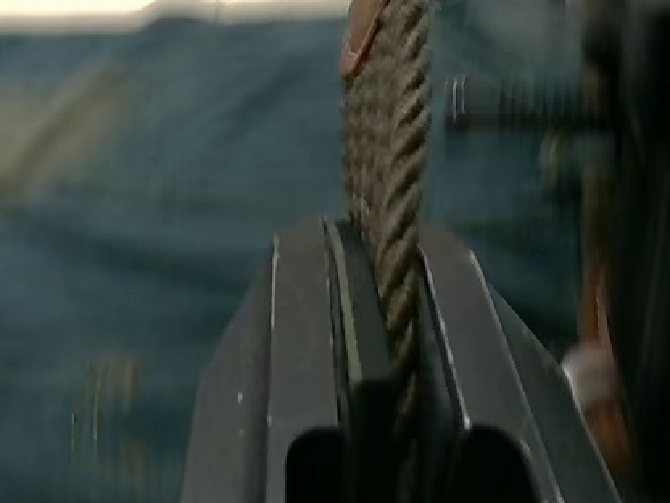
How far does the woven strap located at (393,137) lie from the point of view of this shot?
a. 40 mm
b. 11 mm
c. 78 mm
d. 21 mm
c
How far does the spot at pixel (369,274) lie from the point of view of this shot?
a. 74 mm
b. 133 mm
a
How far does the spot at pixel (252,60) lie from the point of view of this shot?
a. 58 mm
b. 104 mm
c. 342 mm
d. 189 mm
c
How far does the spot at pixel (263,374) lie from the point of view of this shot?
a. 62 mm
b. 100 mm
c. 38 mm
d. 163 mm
a
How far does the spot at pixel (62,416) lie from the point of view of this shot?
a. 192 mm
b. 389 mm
a
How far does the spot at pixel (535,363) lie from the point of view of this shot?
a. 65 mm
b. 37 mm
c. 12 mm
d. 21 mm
a
